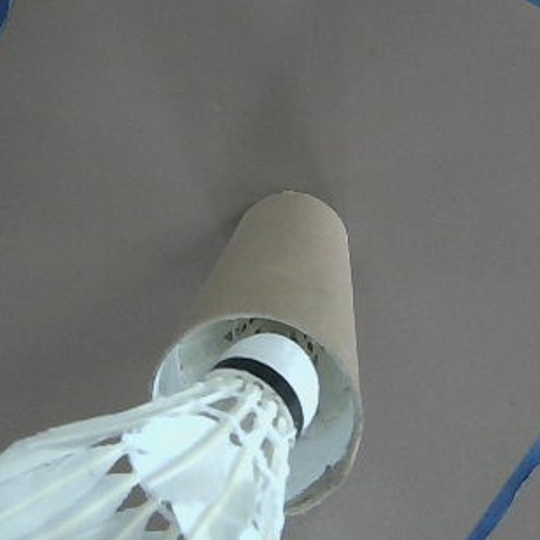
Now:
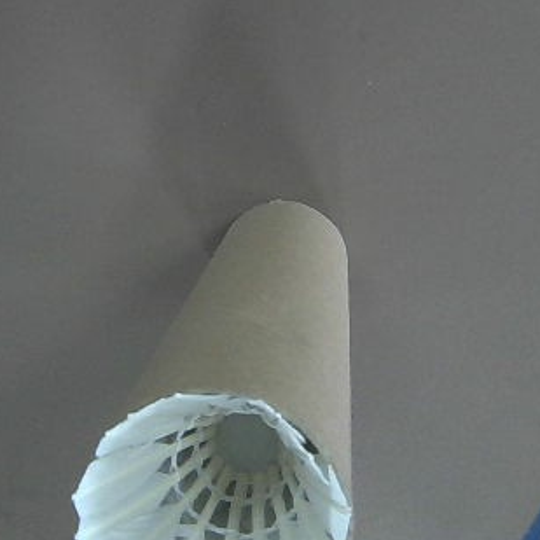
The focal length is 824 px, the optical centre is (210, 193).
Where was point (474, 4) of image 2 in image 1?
[472, 29]
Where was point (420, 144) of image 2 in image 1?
[418, 149]
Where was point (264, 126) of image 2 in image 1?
[281, 125]
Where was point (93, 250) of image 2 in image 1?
[120, 227]
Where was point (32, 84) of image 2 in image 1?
[76, 76]
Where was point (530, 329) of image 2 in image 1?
[505, 318]
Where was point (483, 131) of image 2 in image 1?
[473, 141]
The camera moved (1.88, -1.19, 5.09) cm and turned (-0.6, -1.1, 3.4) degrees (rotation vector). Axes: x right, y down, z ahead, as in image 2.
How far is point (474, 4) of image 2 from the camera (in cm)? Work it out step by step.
In image 1: (472, 29)
Lens distortion: small
Corrected for the turn = (472, 29) rotated by (0.6, 1.1, -3.4) degrees = (480, 3)
Disparity in x = 480 − 474 = 6 px, too small to triangulate
Estimated depth ≈ 37.8 cm
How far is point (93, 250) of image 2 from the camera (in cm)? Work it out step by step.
In image 1: (120, 227)
Lens distortion: small
Corrected for the turn = (120, 227) rotated by (0.6, 1.1, -3.4) degrees = (138, 223)
Disparity in x = 138 − 93 = 45 px
Pixels from centre = 138 − 210 = -72 px
Depth = (focal length × move right − pixels from centre × move ahead) ÷ disparity = (824 × 1.88 − (-72) × 5.09) ÷ 45 = (1549.12 − (-366.48)) ÷ 45 = 1915.6 ÷ 45 = 42.6 cm
